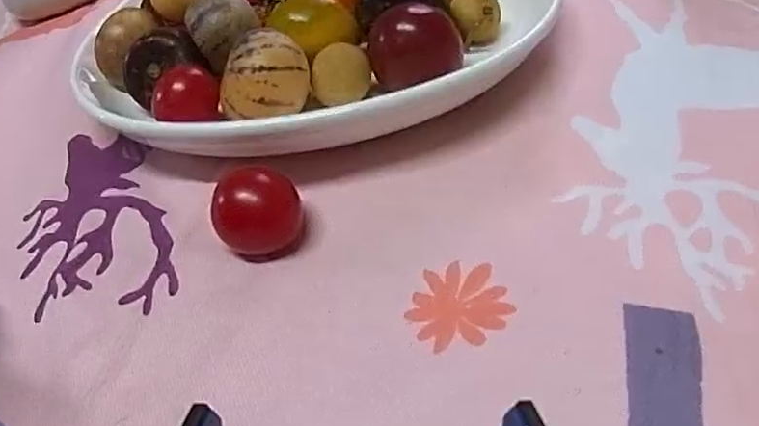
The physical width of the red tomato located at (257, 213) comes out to 3.1 centimetres.
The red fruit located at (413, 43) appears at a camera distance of 22.6 centimetres.
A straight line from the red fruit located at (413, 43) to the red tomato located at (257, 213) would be 9.5 centimetres long.
